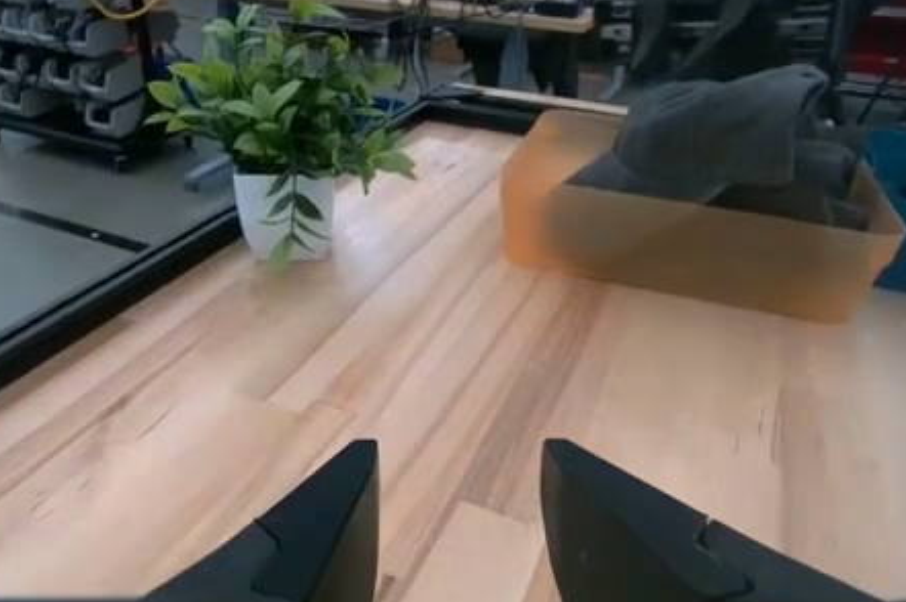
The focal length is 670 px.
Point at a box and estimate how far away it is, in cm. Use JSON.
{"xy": [769, 263], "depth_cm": 42.6}
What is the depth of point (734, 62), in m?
0.486
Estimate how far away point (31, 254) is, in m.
2.301
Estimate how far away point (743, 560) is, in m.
0.065
